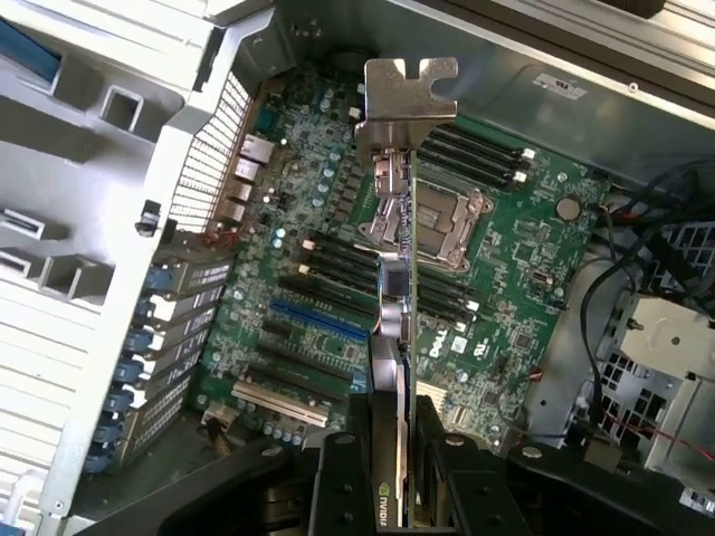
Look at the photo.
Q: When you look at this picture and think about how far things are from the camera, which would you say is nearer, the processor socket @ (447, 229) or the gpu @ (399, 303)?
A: The gpu.
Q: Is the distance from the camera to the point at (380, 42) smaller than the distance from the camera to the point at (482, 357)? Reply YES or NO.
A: YES.
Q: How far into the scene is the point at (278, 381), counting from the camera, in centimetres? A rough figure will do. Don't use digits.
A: Thirty-nine centimetres.
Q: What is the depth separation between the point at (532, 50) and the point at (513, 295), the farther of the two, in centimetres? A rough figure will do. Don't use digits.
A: Sixteen centimetres.
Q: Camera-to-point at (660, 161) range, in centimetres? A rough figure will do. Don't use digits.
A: Thirty-one centimetres.
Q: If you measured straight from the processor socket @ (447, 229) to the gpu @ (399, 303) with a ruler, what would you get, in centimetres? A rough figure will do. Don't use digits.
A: Twenty-three centimetres.
